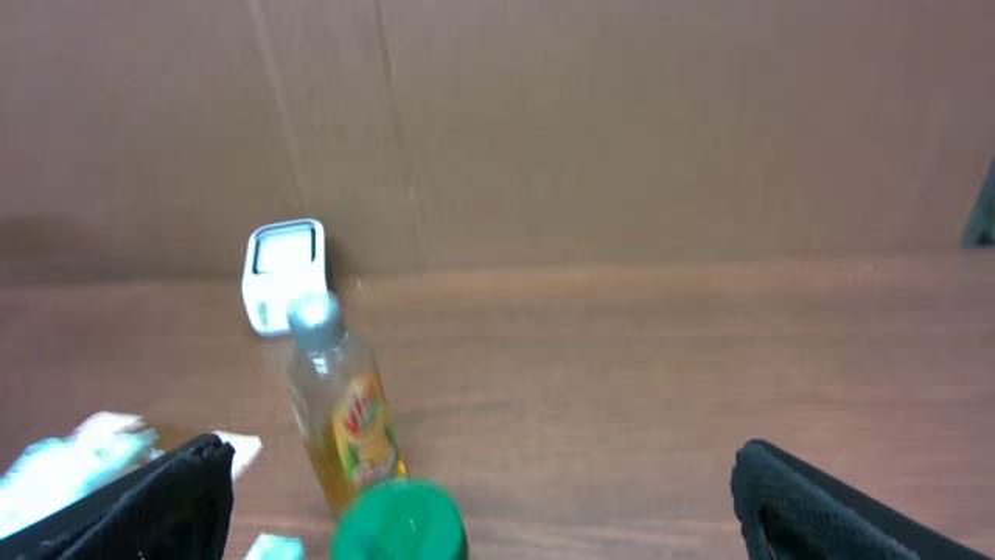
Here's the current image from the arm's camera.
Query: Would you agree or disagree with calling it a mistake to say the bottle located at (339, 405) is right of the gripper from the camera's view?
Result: agree
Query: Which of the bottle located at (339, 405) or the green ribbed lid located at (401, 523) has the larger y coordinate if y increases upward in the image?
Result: the bottle
